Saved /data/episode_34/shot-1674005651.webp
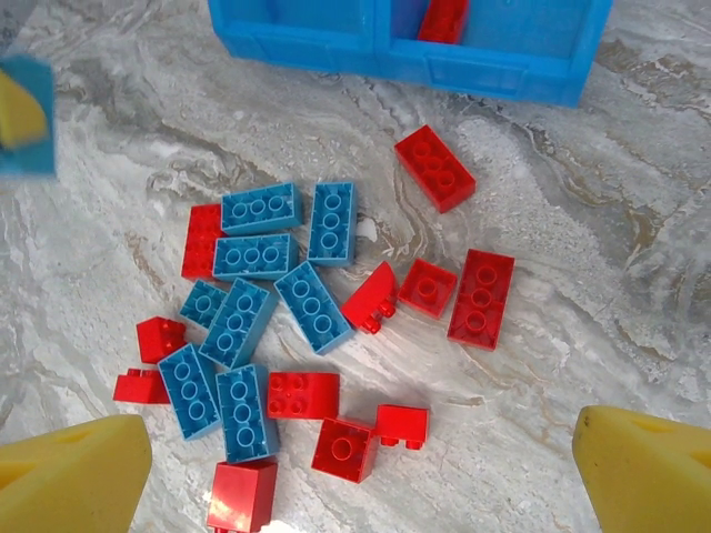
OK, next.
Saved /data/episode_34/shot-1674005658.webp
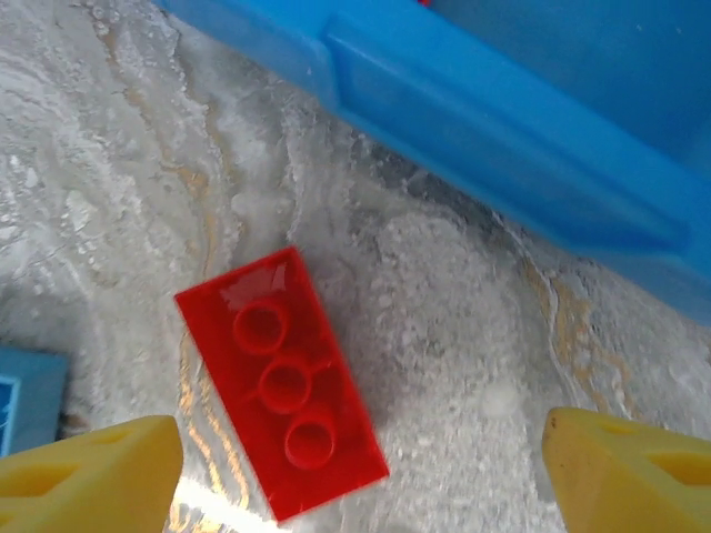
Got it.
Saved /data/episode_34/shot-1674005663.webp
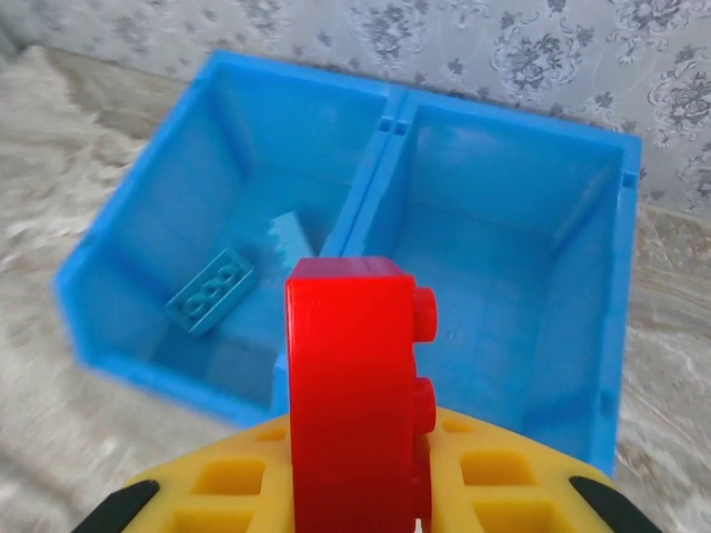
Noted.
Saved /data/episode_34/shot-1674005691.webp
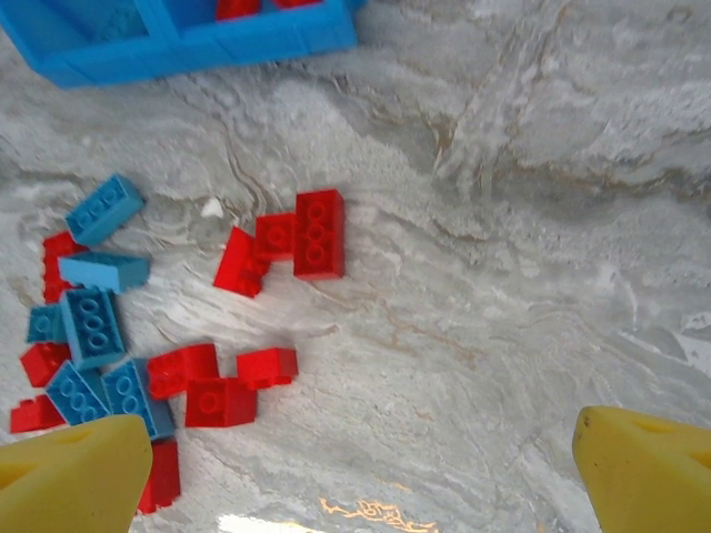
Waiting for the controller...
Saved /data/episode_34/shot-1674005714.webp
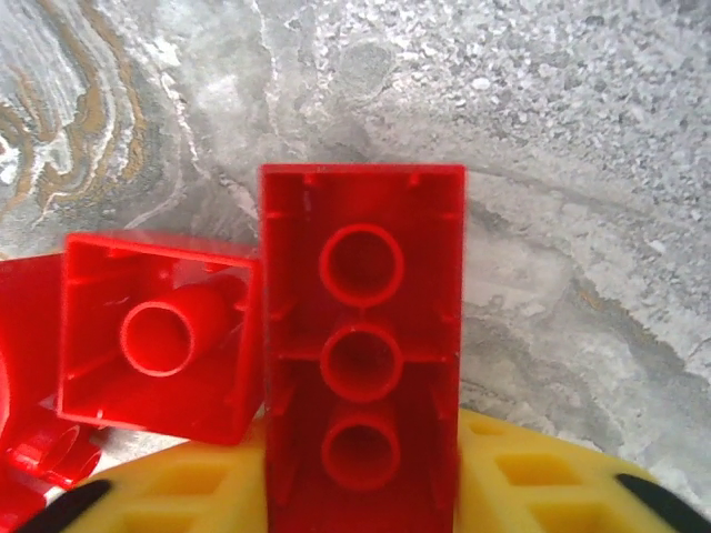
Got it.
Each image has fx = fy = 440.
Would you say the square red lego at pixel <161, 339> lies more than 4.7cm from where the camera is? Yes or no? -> Yes
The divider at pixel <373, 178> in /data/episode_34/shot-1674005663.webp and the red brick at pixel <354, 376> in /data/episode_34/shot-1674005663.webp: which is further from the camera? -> The divider sits farther back.
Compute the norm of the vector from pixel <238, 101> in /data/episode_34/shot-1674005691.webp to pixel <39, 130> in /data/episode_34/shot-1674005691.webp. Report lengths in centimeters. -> They're about 24.1cm apart.
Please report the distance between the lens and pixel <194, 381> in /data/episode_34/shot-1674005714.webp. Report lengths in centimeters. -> Looks like 7.9cm.
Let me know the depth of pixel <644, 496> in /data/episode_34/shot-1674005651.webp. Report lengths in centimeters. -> It's roughly 7.2cm from the lens.
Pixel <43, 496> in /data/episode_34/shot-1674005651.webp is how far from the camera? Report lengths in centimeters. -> Roughly 6.5cm from the viewpoint.
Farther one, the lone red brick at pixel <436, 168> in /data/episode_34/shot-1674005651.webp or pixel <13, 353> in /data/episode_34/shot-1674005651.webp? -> Pixel <13, 353> in /data/episode_34/shot-1674005651.webp is farther.
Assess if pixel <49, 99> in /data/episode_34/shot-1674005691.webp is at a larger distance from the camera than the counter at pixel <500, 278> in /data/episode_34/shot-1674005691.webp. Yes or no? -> Yes
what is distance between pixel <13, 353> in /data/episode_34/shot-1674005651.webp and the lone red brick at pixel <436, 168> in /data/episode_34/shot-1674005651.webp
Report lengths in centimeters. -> Close to 40.9cm.
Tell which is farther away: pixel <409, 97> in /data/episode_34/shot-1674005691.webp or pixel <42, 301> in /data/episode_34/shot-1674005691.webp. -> It would be pixel <42, 301> in /data/episode_34/shot-1674005691.webp.
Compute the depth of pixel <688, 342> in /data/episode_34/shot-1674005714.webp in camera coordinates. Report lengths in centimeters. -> About 8.9cm.
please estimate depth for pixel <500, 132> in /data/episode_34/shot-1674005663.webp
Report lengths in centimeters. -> Approximately 28.9cm.
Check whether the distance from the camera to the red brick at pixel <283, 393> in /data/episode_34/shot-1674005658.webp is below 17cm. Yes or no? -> Yes
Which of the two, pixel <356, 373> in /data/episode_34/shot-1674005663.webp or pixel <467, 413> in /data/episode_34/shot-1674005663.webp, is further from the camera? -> It's pixel <467, 413> in /data/episode_34/shot-1674005663.webp.
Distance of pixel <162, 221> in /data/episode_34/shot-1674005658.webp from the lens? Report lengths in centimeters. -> It's roughly 12.5cm from the lens.
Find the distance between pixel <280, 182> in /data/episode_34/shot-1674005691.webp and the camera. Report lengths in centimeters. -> The depth is 35.7cm.
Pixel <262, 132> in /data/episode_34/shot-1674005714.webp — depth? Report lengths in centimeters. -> About 8.8cm.
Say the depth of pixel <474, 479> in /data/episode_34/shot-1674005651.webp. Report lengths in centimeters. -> 27.9cm.
